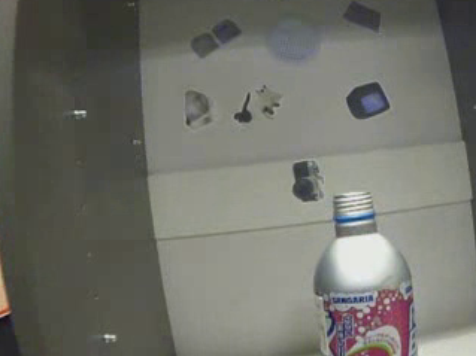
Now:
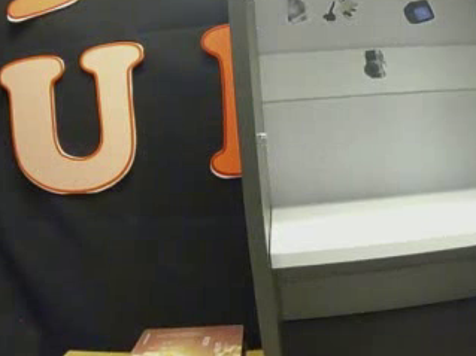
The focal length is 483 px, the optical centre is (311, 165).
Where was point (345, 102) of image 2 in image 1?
[266, 235]
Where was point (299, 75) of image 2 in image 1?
[202, 201]
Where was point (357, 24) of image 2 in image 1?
[282, 125]
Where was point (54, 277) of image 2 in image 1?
out of view
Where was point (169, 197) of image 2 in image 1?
hidden
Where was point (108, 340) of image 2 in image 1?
out of view
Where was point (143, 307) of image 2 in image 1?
out of view
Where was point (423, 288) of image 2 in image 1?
out of view
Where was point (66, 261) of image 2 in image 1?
out of view
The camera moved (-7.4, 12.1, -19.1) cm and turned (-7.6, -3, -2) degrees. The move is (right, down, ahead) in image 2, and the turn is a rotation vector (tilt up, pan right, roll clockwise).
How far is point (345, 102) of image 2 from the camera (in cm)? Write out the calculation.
Same point in image 1: (266, 235)
Lens distortion: too large to triangulate
Depth by eye ≈ 71.0 cm
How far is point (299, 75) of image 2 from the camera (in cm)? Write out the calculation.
Same point in image 1: (202, 201)
Lens distortion: too large to triangulate
Depth by eye ≈ 70.1 cm
